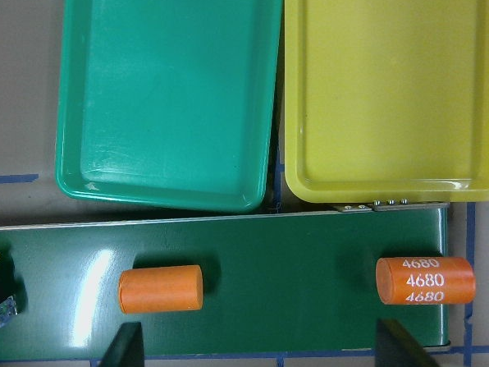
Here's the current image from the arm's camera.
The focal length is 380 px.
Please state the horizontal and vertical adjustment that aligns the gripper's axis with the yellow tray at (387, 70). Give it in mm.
177 mm right, then 168 mm up
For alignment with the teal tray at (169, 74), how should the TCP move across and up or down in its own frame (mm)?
85 mm left, then 165 mm up
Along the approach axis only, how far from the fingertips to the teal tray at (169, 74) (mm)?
325 mm
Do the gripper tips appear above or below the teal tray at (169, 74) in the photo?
below
